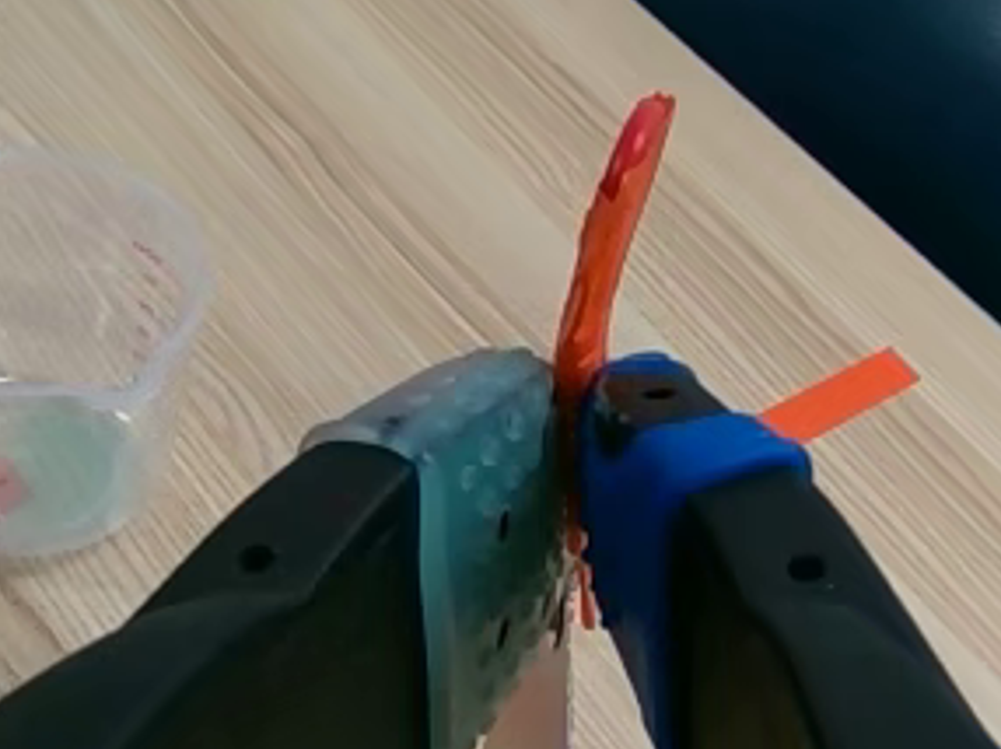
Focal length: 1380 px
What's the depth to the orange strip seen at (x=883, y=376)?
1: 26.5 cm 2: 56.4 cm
2
